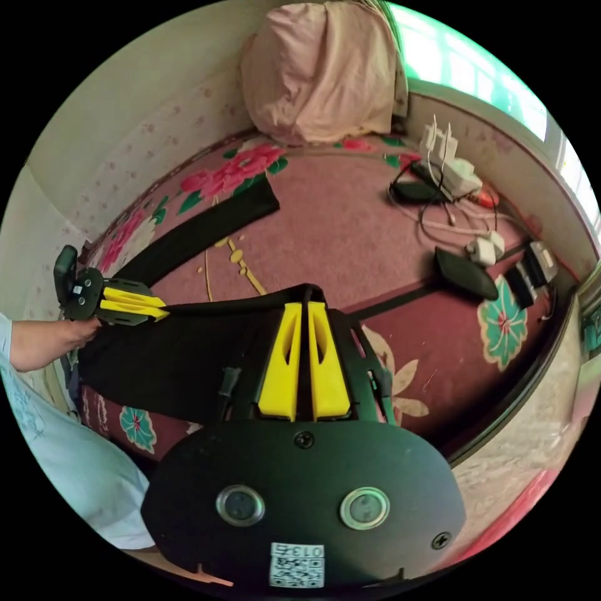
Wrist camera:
Prompt: how far away is pixel <437, 421> from the camera in this shot
(in cm) No need to be exact.
Response: 18 centimeters

Prompt: Pixel <408, 424> — depth, in cm? No need to be exact.
Response: 19 centimeters

Prompt: Is pixel <150, 242> less than 43 centimeters away from where the picture was taken?
Response: no

Prompt: What is the distance between the camera and pixel <159, 216>, in cm? No need to be exact.
Response: 64 centimeters

Prompt: depth check: pixel <221, 200> beyond pixel <283, 253>?
Response: yes

